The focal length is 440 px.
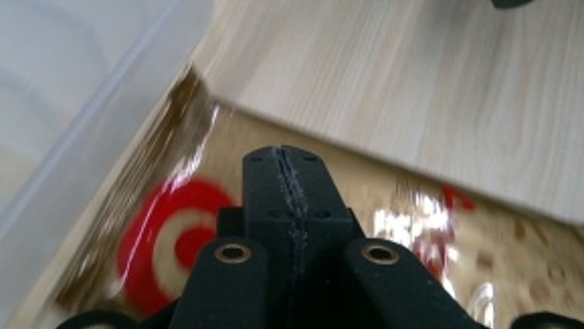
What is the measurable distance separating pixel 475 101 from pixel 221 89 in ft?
0.375

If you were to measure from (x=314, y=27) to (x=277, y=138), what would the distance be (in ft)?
0.215

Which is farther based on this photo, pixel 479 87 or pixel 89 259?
pixel 479 87

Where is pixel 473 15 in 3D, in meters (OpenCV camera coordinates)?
(0.091, -0.076, 0.231)

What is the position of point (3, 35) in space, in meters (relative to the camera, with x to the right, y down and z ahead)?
(-0.135, -0.061, 0.189)

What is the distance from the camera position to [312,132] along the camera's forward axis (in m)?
0.188

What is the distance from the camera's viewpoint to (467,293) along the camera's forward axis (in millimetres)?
167

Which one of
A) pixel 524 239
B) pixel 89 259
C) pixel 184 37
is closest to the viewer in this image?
pixel 89 259

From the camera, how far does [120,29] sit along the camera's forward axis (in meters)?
0.199

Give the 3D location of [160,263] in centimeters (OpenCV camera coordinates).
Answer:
(-4.7, 3.6, 15.4)

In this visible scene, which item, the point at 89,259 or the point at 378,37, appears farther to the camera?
the point at 378,37

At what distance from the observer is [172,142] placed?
0.578ft

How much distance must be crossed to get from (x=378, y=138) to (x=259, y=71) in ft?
0.198

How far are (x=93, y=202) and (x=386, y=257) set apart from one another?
12.7 centimetres

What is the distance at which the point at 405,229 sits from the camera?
0.571ft

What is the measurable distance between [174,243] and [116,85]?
77 mm

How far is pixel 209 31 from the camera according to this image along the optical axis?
206 millimetres

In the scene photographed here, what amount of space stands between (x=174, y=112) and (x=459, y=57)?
5.37 inches

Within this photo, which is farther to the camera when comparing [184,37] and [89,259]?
[184,37]

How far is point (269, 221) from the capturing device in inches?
2.99

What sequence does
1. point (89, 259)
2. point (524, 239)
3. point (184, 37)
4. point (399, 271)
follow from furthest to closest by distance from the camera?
1. point (184, 37)
2. point (524, 239)
3. point (89, 259)
4. point (399, 271)

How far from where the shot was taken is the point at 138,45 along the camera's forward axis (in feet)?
0.642

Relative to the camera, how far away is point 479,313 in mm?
165
